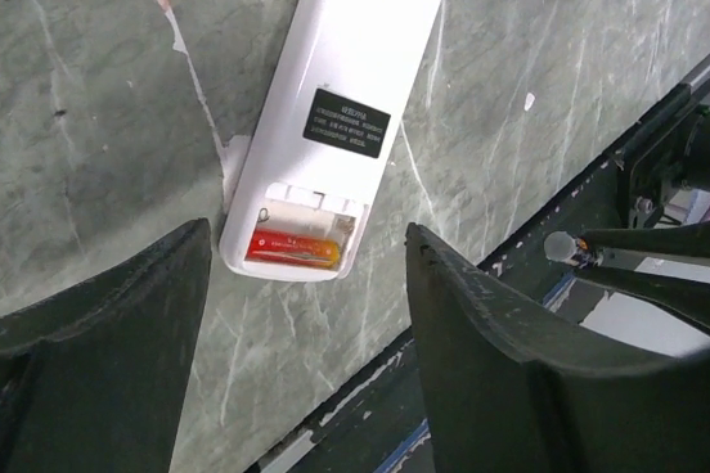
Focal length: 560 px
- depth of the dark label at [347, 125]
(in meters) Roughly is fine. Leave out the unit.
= 0.19
